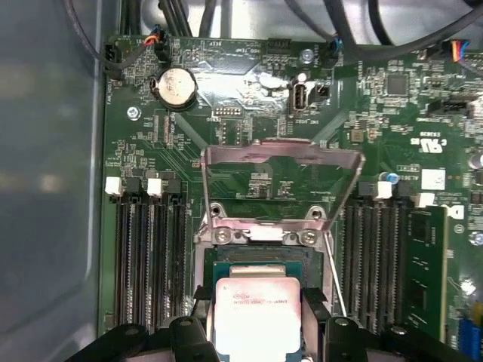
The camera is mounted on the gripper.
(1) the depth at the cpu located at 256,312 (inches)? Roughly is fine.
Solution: It's 6 in away.
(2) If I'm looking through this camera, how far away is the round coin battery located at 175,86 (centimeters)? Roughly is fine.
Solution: Roughly 16 cm from the viewpoint.
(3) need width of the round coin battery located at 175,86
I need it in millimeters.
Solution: Around 25 mm, I'd say.
